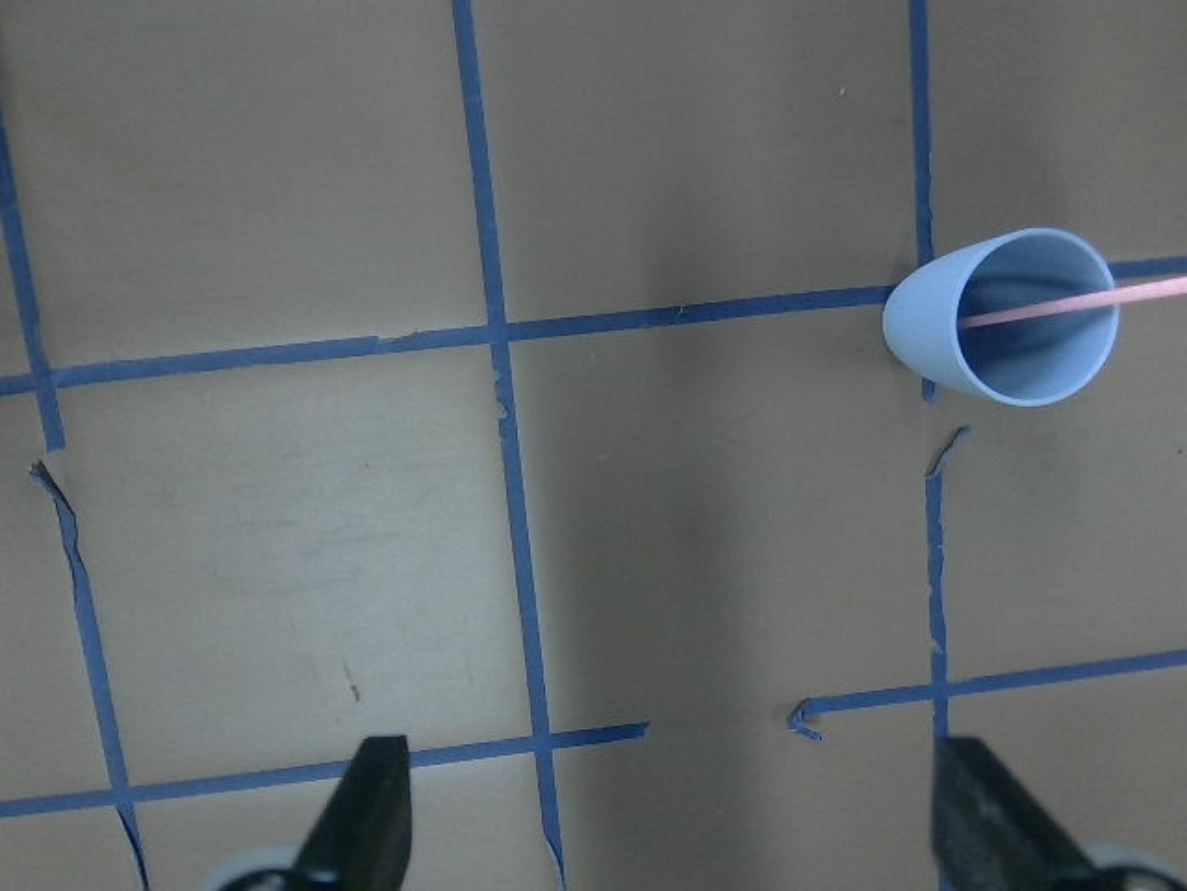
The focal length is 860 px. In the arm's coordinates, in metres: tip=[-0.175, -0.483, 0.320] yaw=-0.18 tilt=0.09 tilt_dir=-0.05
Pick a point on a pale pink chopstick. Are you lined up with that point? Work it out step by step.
Pale pink chopstick: pixel (1089, 301)
Where the gripper would land: (576, 494)
Gap right in the image ≈ 0.229 m
Gap up in the image ≈ 0.094 m
Image right, in the arm's axes = (cos(yaw), sin(yaw)) = (cos(-0.18), sin(-0.18)) = (0.984, -0.179)
Image up, in the arm's axes = (-sin(yaw), cos(yaw)) = (0.179, 0.984)
Move = gap right × image right + gap up × image up = 0.229 × (0.984, -0.179) + 0.094 × (0.179, 0.984) = (0.242, 0.052) m
Target = tip + move = (-0.175, -0.483) + (0.242, 0.052) = (0.067, -0.431) m
Distance to move = √(0.242² + 0.052²) = 0.248 m
Lined up (within 0.02 m)? 0.248 ≥ 0.02, so no
